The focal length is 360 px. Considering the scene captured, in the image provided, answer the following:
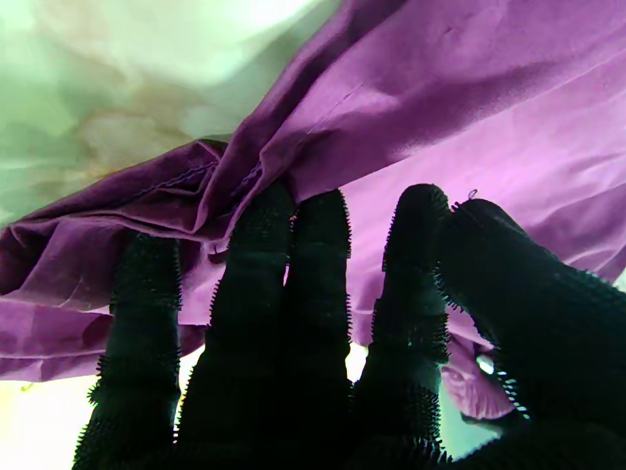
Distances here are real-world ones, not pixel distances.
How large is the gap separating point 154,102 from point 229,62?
0.019 m

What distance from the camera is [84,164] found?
0.280ft

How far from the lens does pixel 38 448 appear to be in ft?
1.381

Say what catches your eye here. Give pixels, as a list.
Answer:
- cloth [467, 98]

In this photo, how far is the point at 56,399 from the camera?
1.480ft

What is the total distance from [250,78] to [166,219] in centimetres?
4.0

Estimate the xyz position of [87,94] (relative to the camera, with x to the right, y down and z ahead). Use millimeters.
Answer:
(-45, -28, 69)

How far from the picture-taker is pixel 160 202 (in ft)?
0.298

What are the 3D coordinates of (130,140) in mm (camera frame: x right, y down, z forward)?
(-44, -23, 84)

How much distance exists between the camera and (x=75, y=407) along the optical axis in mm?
459

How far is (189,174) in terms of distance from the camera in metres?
0.091

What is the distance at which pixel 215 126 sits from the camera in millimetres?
89

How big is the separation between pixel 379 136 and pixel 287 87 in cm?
2.9

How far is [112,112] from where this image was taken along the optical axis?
7.5 cm
